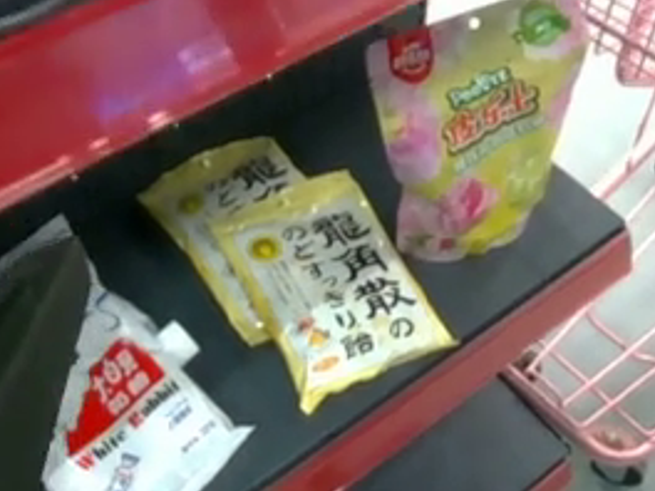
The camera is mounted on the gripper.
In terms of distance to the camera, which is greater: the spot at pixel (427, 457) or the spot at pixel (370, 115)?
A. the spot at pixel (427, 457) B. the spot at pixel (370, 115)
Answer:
A. the spot at pixel (427, 457)
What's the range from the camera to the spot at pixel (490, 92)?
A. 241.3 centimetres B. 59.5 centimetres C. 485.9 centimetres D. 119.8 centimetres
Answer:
B. 59.5 centimetres
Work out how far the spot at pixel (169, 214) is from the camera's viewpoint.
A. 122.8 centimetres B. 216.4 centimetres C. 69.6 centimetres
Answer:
C. 69.6 centimetres
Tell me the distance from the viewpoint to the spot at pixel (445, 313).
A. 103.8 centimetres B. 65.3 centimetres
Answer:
B. 65.3 centimetres
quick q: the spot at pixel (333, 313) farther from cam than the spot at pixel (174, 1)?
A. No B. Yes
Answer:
B. Yes
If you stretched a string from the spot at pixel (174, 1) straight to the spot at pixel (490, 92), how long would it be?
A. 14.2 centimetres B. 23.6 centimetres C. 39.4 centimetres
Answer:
C. 39.4 centimetres
